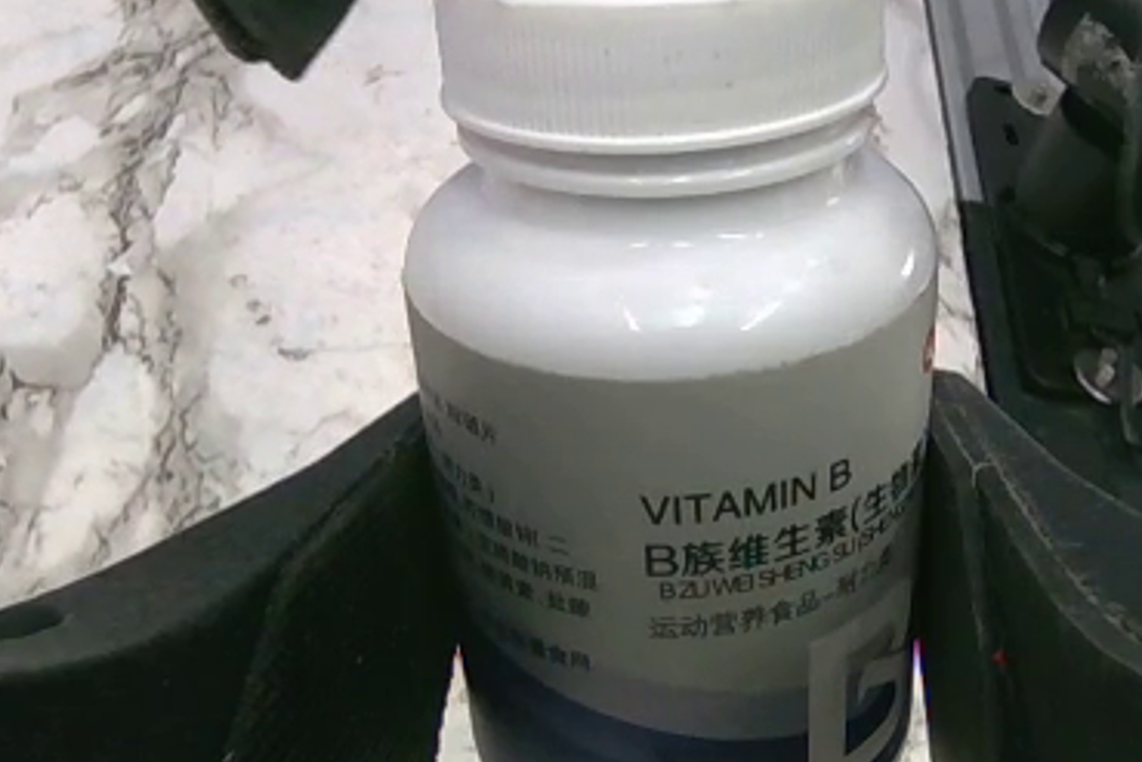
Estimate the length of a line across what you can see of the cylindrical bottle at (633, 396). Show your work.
Real span ≈ 4.5 cm
Opposite edges: (421, 391), (927, 403)
Span in the image = √((927 − 421)² + (403 − 391)²) = 506 px
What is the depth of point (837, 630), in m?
0.109
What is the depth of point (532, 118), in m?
0.091
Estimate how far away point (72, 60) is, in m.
0.455
